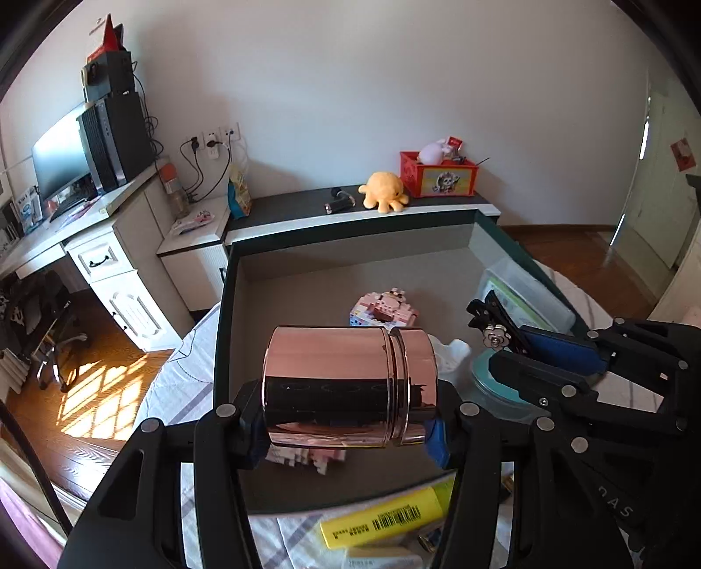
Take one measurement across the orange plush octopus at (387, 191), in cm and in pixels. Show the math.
Real size ~ 17.2 cm
Endpoints: (363, 199), (404, 187)
Apparent size = sqrt((404 - 363)**2 + (199 - 187)**2) = 43 px
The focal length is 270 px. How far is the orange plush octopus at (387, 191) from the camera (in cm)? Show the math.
Distance from the camera = focal length * real size / apparent size = 270 * 17.2 / 43 = 108.0 cm
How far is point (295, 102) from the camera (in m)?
0.942
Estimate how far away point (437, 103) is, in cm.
101.8
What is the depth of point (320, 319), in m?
0.245
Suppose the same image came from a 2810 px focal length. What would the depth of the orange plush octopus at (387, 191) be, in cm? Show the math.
Distance from the camera = focal length * real size / apparent size = 2810 * 17.2 / 43 = 1124.0 cm
